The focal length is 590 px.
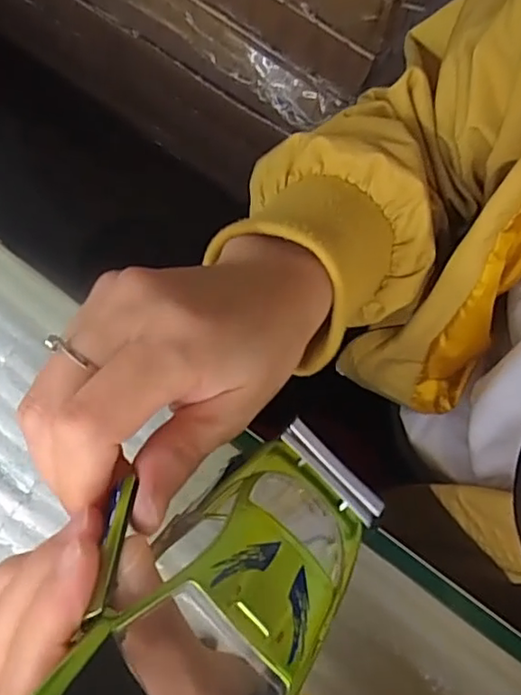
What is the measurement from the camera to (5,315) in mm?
309

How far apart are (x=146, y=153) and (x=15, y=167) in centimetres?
27.1

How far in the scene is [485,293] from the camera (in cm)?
27.7

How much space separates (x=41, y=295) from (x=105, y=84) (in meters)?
0.538

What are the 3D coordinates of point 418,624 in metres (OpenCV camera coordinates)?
(0.077, 0.136, 0.299)

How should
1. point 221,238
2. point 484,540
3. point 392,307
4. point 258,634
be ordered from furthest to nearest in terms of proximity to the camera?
point 484,540 → point 392,307 → point 221,238 → point 258,634

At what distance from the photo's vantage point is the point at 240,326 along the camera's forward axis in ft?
0.587

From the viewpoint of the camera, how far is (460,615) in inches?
11.87

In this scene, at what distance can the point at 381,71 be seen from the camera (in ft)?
1.597

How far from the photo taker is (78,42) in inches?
27.99

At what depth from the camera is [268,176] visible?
0.307 m

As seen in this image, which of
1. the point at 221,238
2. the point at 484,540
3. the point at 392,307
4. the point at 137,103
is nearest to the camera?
the point at 221,238

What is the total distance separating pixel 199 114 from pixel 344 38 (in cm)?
25.3

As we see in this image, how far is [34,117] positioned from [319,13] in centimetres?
88.2

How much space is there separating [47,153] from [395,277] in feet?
3.546

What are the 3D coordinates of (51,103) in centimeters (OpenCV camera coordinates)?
(-41.4, -48.0, 114.3)

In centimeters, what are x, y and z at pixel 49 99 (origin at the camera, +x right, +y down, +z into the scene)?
(-41.4, -48.3, 113.3)

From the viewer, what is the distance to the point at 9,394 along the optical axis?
0.297 metres

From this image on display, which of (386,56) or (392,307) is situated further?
(386,56)

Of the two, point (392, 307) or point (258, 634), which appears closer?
point (258, 634)

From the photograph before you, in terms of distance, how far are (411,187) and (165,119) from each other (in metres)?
0.535

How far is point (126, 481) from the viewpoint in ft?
0.520
